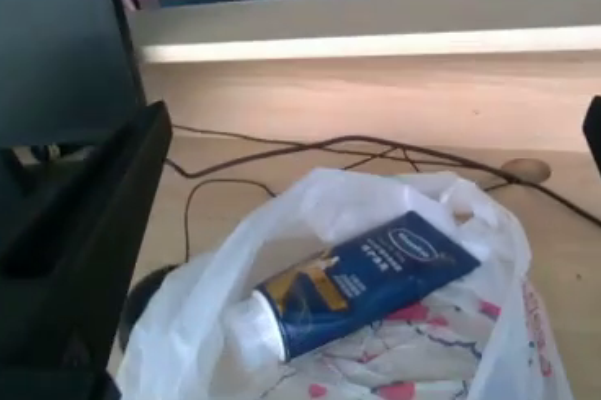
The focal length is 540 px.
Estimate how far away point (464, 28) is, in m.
0.411
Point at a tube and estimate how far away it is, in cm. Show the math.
Position in the image: (361, 278)
Edges: (342, 244), (378, 320)
Apparent size = √((378 − 342)² + (320 − 244)²) = 84 px
Physical size ≈ 6.8 cm
Depth = focal length × physical size / apparent size = 540 × 6.8 / 84 = 43.7 cm
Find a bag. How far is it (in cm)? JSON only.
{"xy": [397, 364], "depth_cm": 38.2}
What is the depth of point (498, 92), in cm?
55.8
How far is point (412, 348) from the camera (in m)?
0.391
